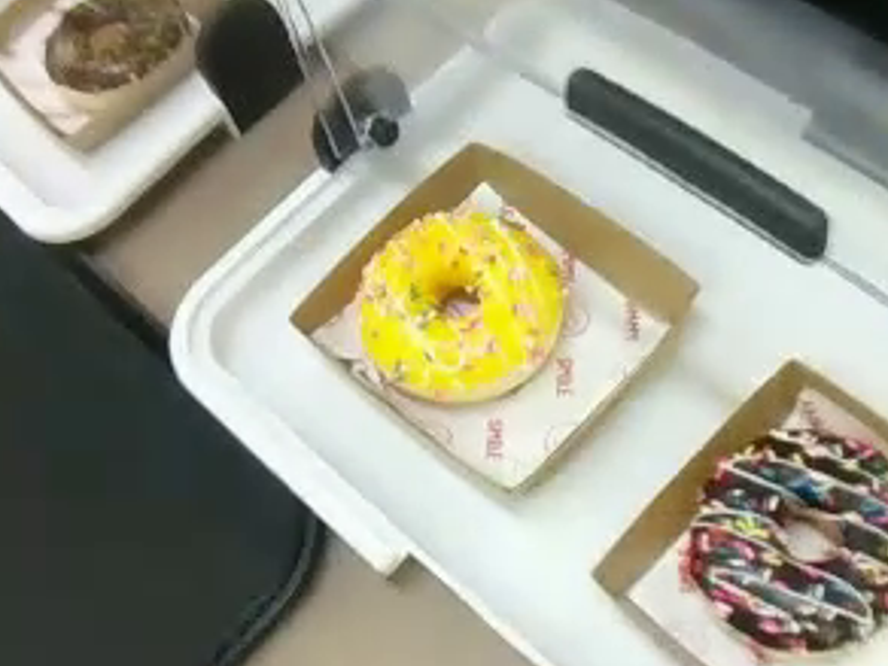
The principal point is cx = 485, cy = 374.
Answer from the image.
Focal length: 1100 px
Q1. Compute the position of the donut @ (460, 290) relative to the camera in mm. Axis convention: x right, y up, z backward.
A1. (-11, 39, -499)

